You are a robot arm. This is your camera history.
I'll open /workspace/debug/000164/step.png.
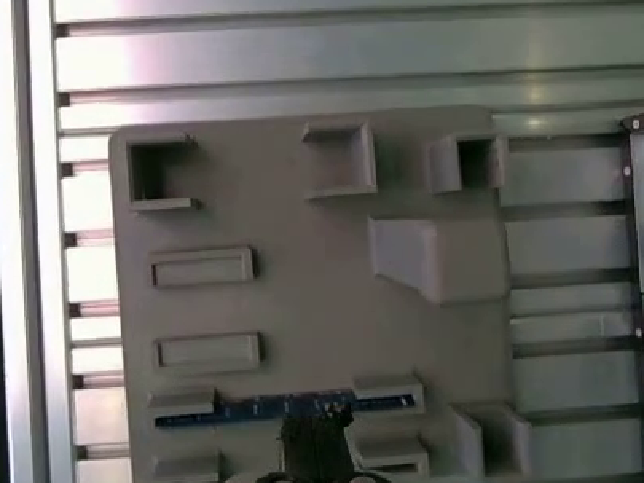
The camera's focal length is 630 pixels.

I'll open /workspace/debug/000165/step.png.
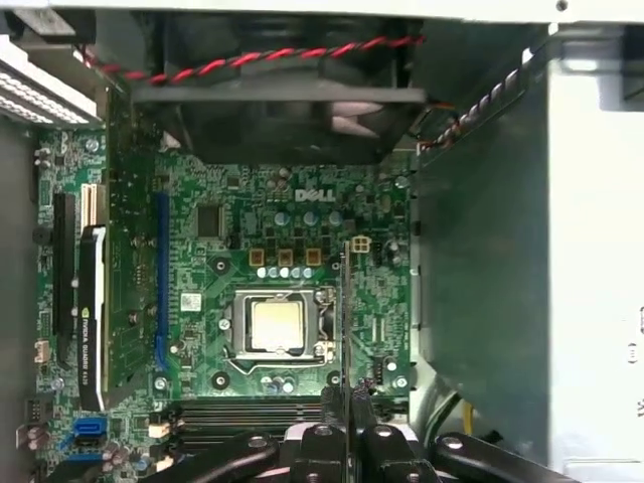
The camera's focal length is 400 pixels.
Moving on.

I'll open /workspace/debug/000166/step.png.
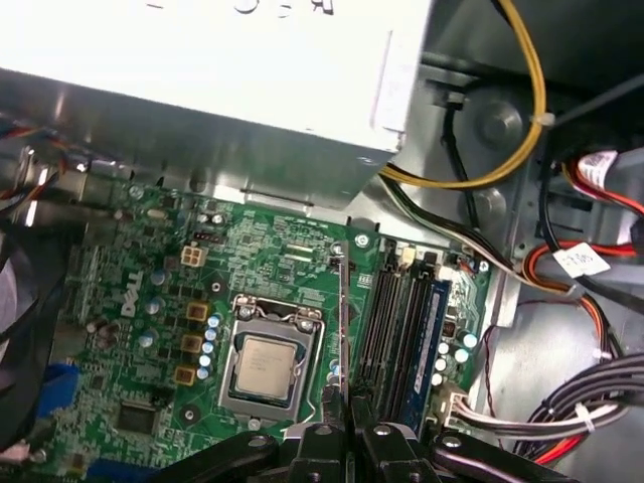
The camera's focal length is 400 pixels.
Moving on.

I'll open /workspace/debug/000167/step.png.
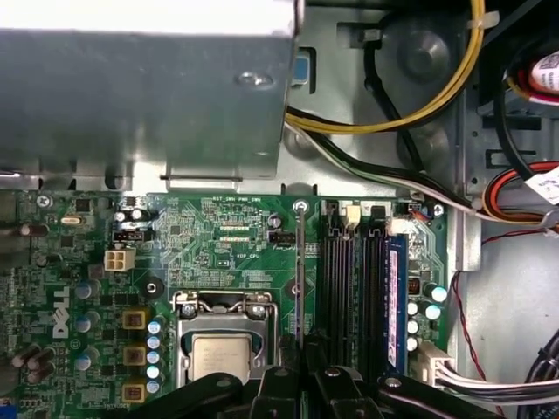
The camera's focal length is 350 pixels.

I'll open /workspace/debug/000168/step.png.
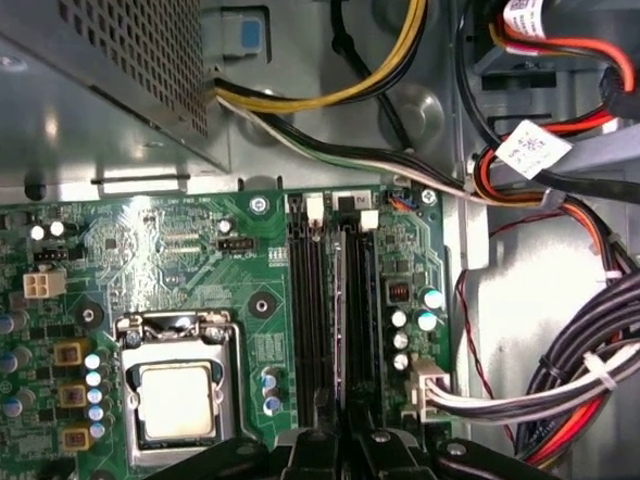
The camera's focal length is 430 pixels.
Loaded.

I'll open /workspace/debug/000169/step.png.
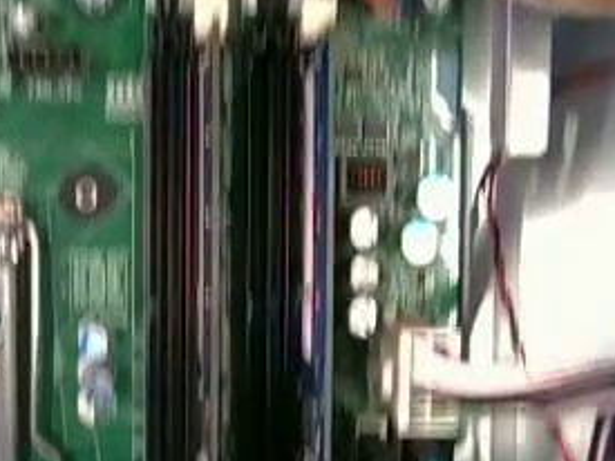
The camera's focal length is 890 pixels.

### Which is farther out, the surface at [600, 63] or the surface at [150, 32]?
The surface at [600, 63]

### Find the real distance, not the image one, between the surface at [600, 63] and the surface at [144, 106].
10.7 centimetres

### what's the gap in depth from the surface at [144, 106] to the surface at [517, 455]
3.1 centimetres

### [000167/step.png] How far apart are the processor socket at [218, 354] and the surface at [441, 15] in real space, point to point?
22.4 centimetres

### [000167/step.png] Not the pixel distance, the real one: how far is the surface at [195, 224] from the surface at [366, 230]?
8.8 centimetres

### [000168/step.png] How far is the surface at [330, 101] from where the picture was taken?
15.1 centimetres

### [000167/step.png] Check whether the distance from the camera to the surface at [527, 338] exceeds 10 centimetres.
Yes

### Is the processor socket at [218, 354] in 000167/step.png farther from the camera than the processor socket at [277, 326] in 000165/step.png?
No

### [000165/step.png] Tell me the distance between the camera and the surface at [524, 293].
14.0 centimetres

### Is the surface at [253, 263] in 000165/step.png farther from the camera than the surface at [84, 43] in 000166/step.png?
Yes

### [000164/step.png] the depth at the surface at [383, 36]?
35.9 centimetres

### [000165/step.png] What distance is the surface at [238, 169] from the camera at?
26.4 centimetres

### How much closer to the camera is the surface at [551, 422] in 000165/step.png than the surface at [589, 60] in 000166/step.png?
7.6 centimetres

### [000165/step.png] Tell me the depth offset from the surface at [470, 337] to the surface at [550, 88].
-6.3 centimetres

